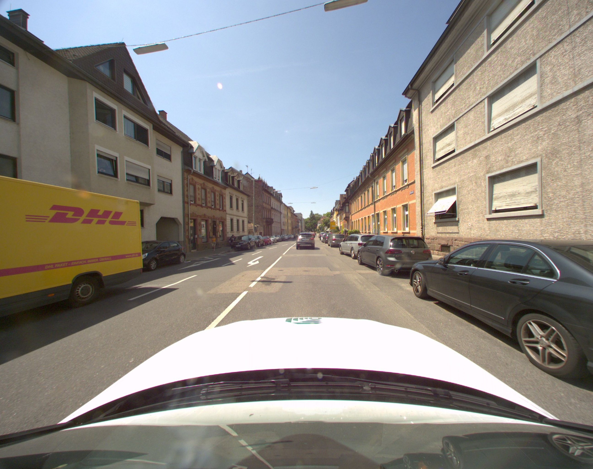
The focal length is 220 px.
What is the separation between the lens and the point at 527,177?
706 centimetres

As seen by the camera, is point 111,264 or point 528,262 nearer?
point 528,262

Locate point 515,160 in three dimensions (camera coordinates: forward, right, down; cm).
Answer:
(730, 708, -236)

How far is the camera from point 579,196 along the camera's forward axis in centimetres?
559

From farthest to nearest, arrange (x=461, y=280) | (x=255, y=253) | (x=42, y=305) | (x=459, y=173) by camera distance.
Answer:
(x=255, y=253)
(x=459, y=173)
(x=42, y=305)
(x=461, y=280)

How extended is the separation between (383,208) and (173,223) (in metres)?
19.6

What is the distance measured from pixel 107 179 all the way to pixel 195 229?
1024 cm

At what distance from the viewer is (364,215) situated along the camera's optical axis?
31.0 metres

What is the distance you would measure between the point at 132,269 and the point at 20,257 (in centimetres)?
258

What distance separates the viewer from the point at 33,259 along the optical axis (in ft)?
13.8

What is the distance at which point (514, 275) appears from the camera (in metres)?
2.82

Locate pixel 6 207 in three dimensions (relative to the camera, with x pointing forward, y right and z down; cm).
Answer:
(387, -513, -44)

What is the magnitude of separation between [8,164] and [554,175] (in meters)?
19.7

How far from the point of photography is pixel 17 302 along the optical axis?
391 centimetres

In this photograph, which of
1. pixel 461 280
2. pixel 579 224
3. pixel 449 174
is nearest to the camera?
pixel 461 280

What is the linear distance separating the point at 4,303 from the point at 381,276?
855 cm

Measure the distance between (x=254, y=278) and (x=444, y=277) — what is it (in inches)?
217

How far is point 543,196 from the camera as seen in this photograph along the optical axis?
649cm

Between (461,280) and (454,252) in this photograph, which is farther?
(454,252)

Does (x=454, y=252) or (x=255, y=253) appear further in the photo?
(x=255, y=253)

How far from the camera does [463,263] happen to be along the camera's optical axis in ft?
12.7

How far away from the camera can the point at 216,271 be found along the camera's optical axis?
30.9 feet

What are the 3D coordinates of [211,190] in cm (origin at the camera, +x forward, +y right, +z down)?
(2549, -1028, -487)
